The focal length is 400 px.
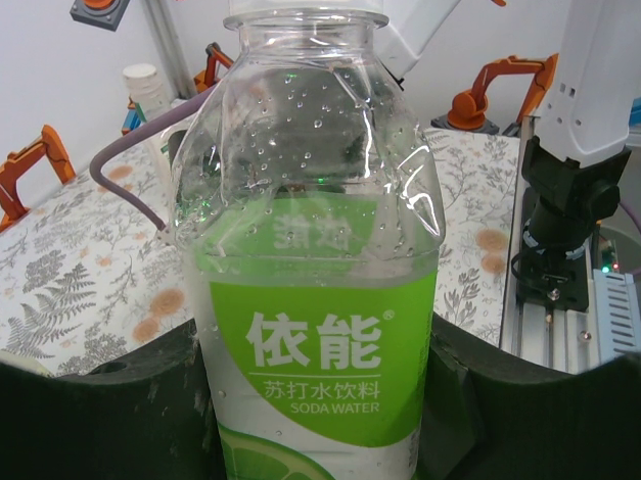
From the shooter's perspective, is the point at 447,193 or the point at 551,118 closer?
the point at 551,118

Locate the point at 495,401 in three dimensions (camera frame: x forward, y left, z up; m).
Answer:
(0.062, -0.027, -0.025)

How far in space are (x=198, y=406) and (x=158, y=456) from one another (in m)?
0.017

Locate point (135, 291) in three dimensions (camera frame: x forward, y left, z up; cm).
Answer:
(49.9, 23.2, -6.5)

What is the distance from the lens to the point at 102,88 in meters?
0.760

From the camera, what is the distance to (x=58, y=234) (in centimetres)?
59.1

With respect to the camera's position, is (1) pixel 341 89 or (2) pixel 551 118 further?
(2) pixel 551 118

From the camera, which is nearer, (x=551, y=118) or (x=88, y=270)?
(x=551, y=118)

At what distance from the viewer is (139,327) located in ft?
1.506

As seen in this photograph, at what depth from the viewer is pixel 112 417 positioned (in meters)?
0.052

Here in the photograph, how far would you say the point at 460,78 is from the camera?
70.3cm

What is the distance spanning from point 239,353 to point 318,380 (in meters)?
0.016

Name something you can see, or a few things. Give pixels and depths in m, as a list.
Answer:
- green bottle (313, 303): 0.073 m

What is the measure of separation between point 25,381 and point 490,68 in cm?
77.0

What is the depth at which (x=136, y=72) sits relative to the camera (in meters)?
0.467

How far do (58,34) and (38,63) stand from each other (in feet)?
0.212

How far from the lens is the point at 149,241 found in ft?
1.843

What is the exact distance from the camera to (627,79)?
32.2cm
